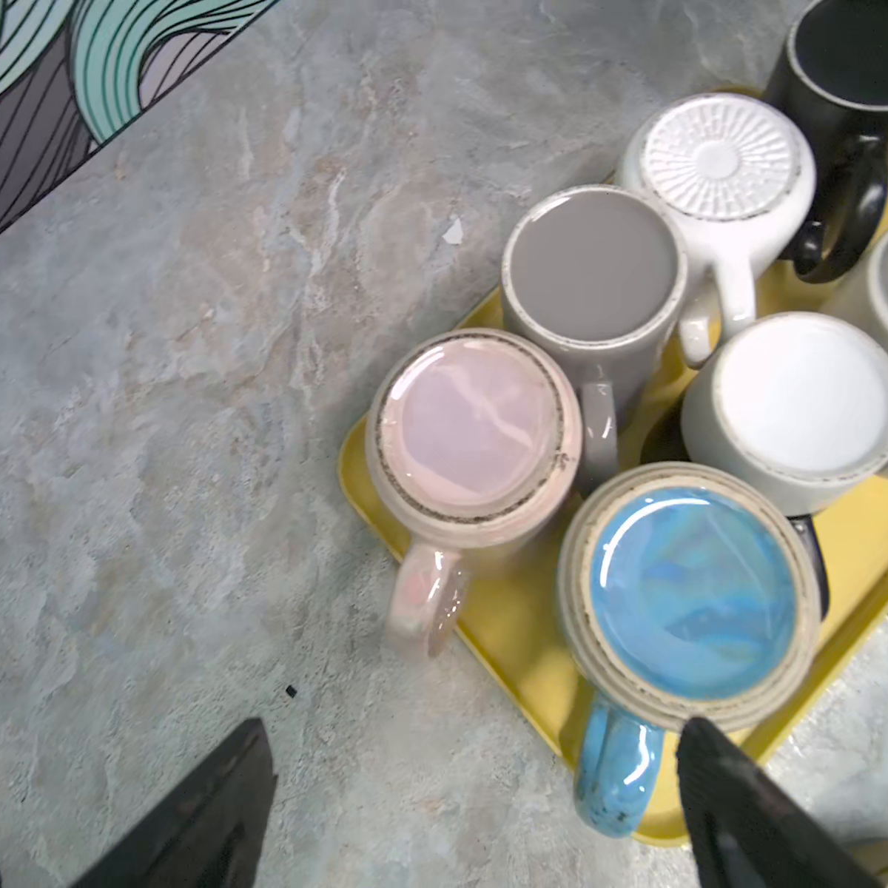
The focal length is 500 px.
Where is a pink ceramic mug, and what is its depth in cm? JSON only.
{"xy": [473, 420], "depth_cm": 19.1}
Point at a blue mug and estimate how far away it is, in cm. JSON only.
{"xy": [690, 599], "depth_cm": 16.6}
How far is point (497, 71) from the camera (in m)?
0.40
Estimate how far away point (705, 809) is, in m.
0.08
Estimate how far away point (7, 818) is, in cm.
28.7
